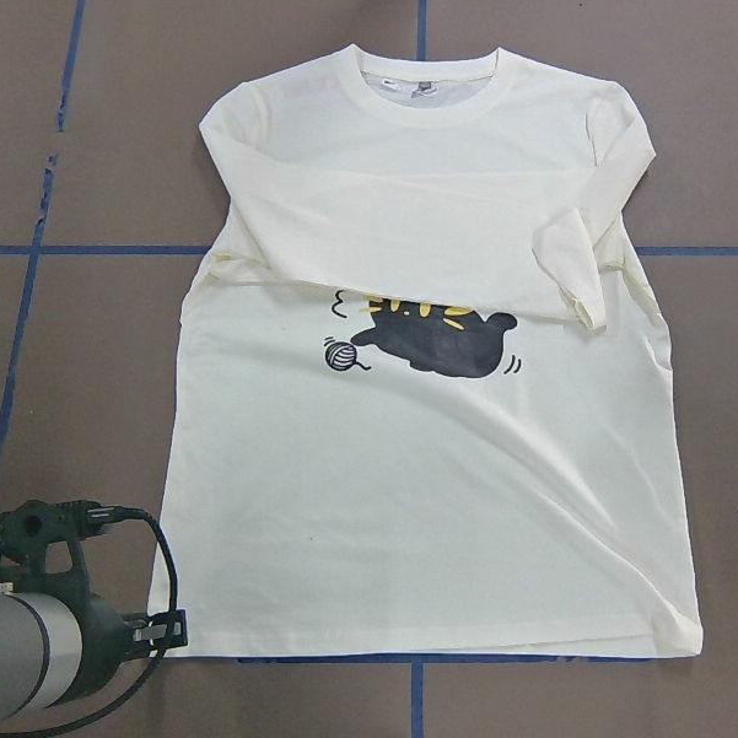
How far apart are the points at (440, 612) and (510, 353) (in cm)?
25.7
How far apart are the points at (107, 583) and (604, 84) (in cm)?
73.0
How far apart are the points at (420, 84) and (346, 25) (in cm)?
12.0
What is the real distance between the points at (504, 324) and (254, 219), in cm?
27.6
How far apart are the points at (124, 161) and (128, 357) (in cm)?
23.0
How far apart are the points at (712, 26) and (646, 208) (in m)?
0.265
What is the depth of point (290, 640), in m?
0.756
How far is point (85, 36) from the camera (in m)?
0.987
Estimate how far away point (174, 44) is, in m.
0.988
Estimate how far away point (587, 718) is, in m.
0.739
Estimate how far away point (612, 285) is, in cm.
87.7
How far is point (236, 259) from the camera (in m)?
0.881
